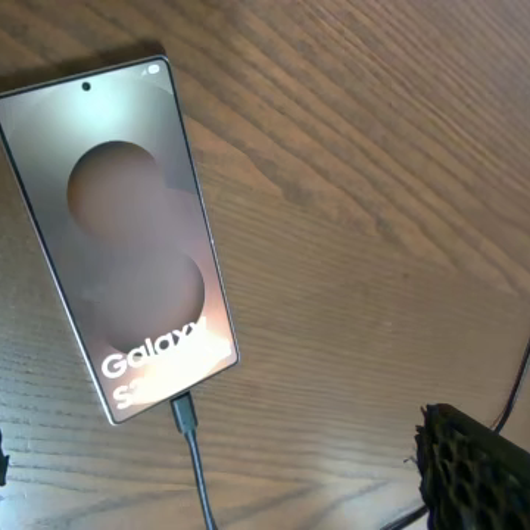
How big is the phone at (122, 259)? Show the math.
Actual size: about 15.9 cm
Edges: (77, 75), (158, 402)
Size in pixels = sqrt((158 - 77)^2 + (402 - 75)^2) = 337 px
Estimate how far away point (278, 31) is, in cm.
24.0
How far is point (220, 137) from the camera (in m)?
0.238
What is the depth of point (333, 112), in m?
0.270
